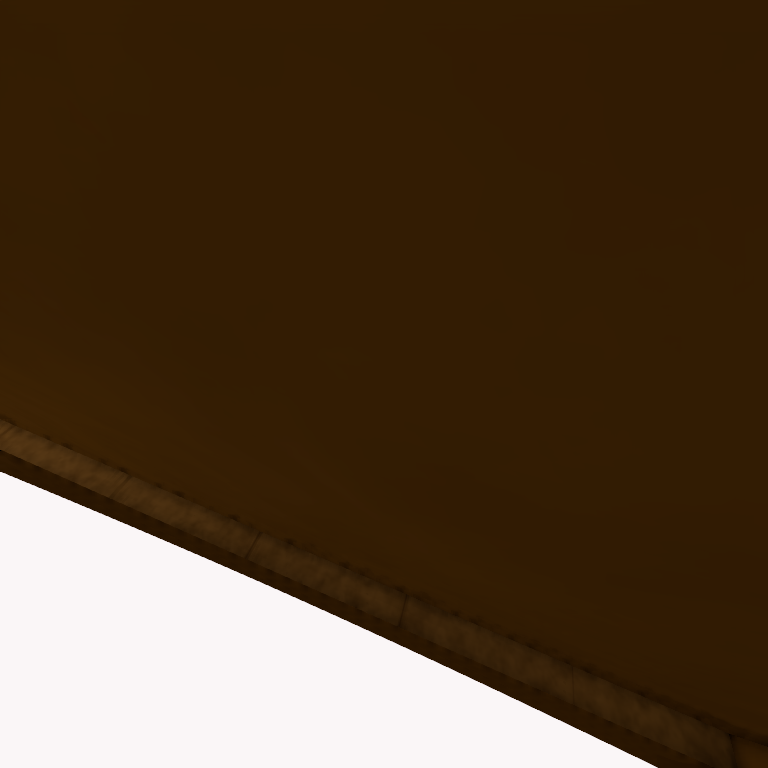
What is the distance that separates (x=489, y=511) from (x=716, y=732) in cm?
163.7

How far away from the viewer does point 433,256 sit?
0.102 meters

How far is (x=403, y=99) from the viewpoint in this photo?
75 mm

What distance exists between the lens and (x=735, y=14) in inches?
2.04

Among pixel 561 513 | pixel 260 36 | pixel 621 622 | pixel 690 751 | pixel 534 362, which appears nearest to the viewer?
pixel 260 36

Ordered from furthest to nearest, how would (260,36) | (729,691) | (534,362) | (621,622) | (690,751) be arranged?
(690,751), (729,691), (621,622), (534,362), (260,36)

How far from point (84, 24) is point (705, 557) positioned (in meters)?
0.385

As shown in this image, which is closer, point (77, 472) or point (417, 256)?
point (417, 256)

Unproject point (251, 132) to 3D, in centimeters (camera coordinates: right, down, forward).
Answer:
(-4.2, -7.9, 9.2)

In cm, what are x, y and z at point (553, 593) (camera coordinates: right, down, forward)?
(22.4, 27.7, 38.6)

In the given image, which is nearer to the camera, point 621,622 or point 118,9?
point 118,9

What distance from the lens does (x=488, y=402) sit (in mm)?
149

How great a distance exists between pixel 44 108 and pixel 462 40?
0.506ft

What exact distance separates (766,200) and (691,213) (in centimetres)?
1.3

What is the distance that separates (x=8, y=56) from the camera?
100 mm

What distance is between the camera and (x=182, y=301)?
17.2 centimetres

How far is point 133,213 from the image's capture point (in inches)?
5.27

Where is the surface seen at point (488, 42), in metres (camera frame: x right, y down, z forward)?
(0.023, -0.074, 0.063)

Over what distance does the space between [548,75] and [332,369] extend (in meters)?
0.141

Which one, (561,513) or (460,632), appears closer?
(561,513)

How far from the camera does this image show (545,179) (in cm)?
7.7

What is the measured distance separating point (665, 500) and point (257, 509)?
0.776 metres

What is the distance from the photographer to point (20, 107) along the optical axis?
113mm
